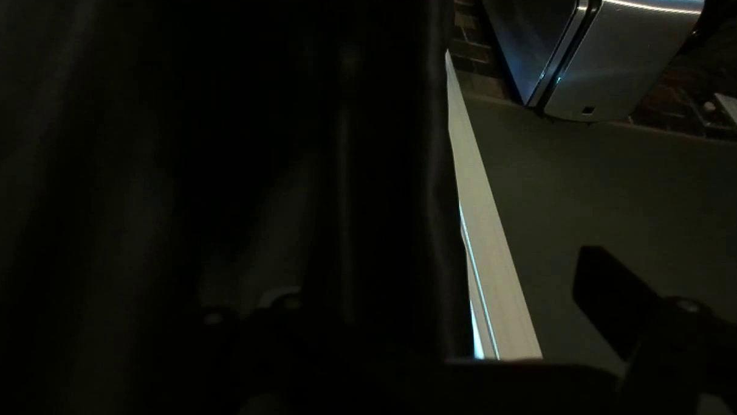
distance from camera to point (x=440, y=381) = 7.9 centimeters
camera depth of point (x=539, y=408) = 8.2 centimeters
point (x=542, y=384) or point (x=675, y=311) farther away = Point (x=675, y=311)
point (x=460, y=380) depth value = 8.2 centimeters
